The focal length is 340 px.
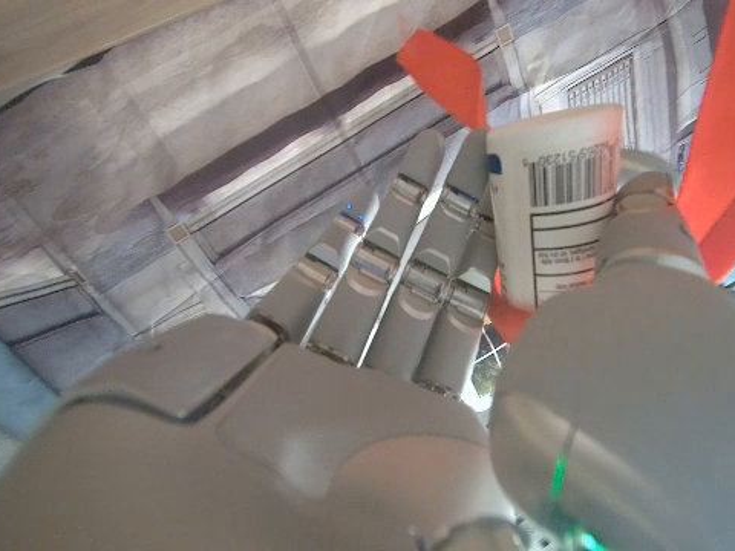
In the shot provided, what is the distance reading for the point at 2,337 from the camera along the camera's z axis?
566 millimetres

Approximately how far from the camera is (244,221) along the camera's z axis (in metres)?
0.591

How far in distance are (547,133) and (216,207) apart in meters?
0.570

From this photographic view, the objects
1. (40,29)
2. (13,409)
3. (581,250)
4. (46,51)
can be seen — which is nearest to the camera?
(581,250)

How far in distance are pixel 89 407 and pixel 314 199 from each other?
554 mm

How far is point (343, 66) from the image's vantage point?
0.549 metres

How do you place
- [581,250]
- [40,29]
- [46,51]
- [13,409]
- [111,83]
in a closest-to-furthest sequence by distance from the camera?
[581,250]
[40,29]
[46,51]
[111,83]
[13,409]

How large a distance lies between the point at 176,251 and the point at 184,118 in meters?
0.190

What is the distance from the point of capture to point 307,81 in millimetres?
549

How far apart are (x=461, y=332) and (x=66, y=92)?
0.645m

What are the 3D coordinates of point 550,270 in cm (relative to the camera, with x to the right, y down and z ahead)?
(5.7, -0.2, 10.0)

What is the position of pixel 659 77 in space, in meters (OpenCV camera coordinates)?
(0.561, -0.352, 0.608)

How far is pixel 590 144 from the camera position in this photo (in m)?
0.084

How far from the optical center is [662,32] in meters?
0.589

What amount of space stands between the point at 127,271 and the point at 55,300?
121 millimetres

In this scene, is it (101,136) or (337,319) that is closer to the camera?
(337,319)

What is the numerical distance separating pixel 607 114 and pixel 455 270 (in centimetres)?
5.7

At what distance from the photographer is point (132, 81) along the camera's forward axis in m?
0.518

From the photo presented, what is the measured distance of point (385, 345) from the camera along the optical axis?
0.333ft

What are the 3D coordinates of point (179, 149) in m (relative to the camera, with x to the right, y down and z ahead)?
(-0.275, -0.173, 0.547)

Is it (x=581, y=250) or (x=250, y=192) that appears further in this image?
(x=250, y=192)

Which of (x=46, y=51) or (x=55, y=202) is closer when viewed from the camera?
(x=46, y=51)

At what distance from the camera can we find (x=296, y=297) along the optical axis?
4.05 inches
